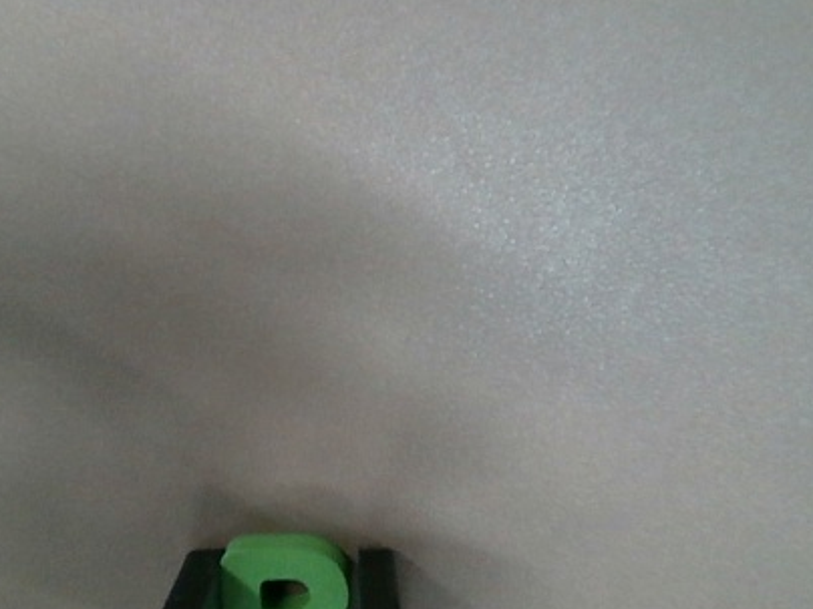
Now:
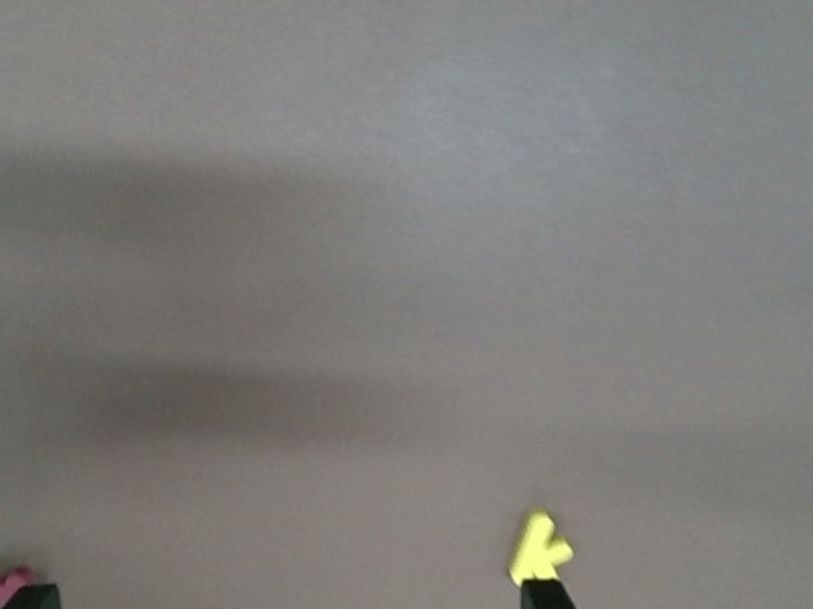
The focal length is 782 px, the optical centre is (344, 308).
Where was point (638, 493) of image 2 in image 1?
out of view
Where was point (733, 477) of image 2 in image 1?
out of view
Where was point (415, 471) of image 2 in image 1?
[777, 170]
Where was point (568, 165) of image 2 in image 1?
out of view
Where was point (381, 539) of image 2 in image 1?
[645, 288]
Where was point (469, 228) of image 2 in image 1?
out of view
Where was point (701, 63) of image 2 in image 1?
out of view
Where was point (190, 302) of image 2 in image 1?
out of view
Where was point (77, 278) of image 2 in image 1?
out of view
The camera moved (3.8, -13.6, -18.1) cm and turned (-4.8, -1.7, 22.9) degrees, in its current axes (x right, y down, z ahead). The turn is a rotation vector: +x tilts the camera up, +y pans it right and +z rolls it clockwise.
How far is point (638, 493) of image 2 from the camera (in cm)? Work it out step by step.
In image 1: out of view, so can't triangulate
Depth ≈ 32.6 cm
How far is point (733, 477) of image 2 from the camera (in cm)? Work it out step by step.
In image 1: out of view, so can't triangulate
Depth ≈ 32.6 cm
